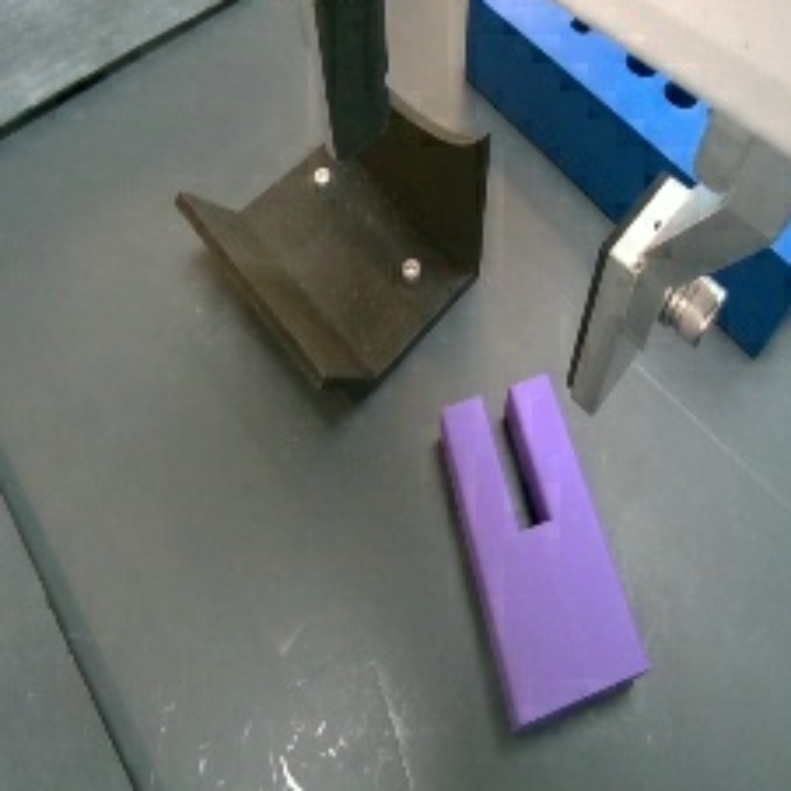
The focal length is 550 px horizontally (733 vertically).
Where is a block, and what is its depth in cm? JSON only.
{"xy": [558, 614], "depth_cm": 20.7}
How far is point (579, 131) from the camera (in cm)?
31.5
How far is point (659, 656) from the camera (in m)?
0.220
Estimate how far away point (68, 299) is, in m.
0.296
